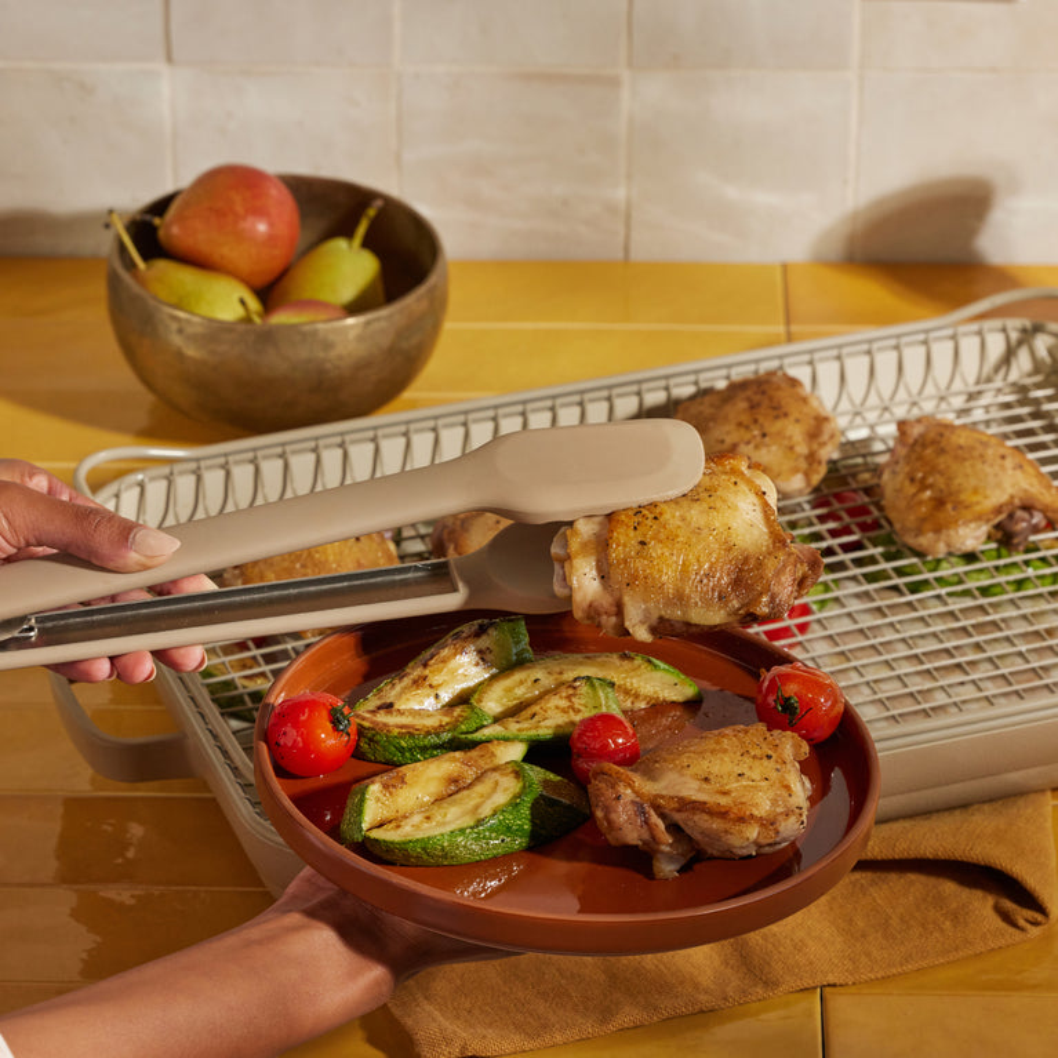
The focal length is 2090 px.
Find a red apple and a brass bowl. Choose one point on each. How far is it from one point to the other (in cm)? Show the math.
Red apple: pixel (233, 224), depth ≈ 112.1 cm
Brass bowl: pixel (300, 349), depth ≈ 105.5 cm
Offset in the image plane ≈ 8.5 cm
Depth offset = 112.1 - 105.5 = 6.6 cm
Distance = √(offset in the image plane² + depth offset²) = √(8.5² + 6.6²) = 10.8 cm
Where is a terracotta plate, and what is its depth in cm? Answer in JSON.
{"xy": [580, 861], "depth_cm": 73.3}
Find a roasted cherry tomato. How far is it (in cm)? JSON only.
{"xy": [311, 733], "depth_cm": 74.2}
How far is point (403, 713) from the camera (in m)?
0.773
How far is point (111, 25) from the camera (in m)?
1.281
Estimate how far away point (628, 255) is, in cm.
137.7
